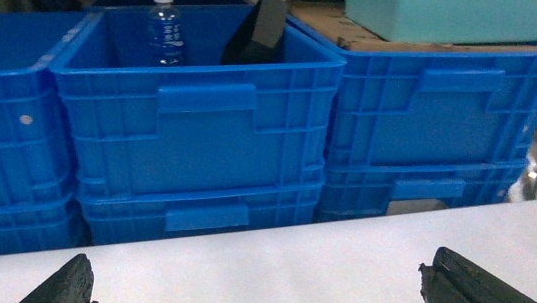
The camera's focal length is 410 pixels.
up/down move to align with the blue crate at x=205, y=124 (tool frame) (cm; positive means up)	-10.9
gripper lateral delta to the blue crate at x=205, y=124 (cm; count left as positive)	3.2
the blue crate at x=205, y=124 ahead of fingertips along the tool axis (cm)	34.3
